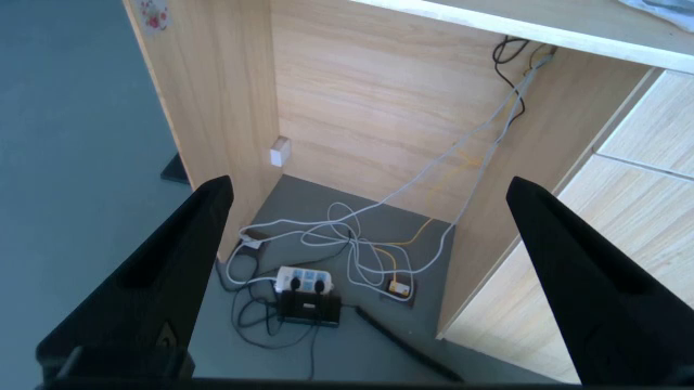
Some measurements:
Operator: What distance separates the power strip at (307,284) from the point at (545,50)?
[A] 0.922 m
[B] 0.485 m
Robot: [A]
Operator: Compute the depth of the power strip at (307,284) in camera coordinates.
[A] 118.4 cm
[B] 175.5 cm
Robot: [A]
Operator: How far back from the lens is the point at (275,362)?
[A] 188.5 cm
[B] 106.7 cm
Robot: [B]
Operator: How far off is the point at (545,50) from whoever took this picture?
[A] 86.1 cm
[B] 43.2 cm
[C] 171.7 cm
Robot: [A]
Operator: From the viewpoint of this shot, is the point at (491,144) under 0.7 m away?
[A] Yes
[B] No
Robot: [B]
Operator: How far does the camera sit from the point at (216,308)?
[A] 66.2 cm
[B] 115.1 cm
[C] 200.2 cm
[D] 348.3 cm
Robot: [B]
